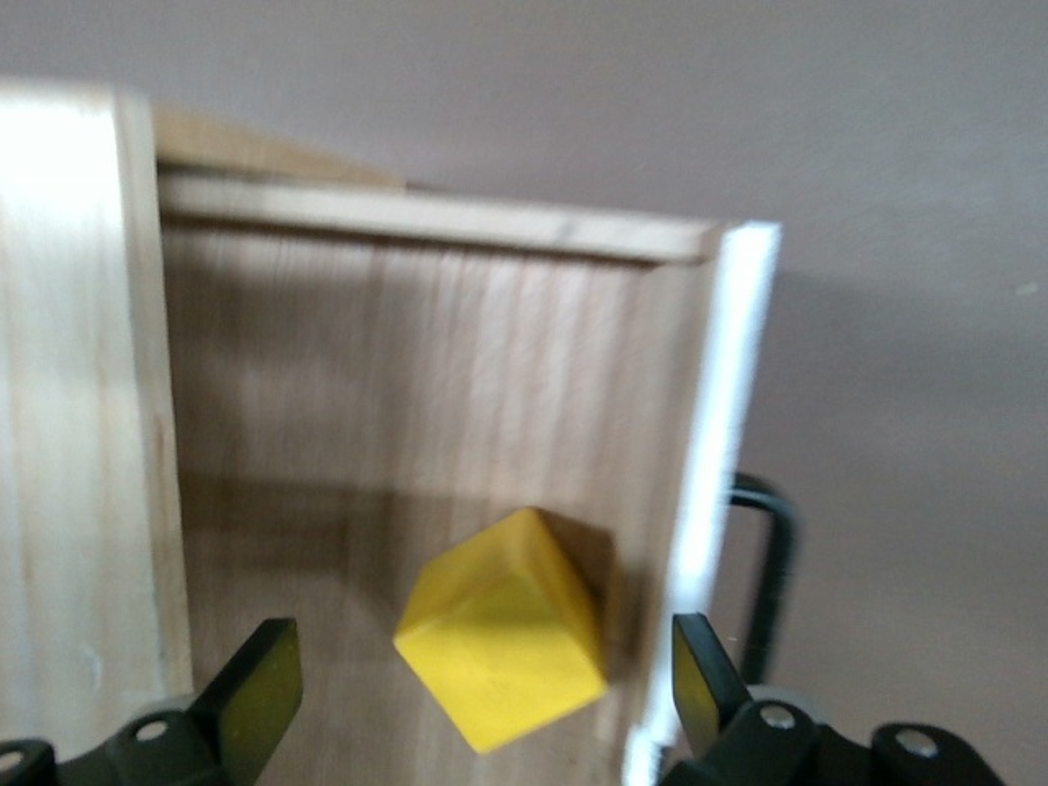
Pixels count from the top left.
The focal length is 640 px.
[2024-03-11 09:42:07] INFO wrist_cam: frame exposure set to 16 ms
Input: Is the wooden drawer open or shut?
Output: Open
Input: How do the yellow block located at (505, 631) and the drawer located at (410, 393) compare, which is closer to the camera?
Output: Closer: the yellow block
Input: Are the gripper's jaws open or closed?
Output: The gripper is open.
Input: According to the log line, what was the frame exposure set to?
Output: The frame exposure was set to 16 ms.
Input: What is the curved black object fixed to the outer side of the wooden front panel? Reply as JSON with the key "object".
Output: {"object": "handle"}
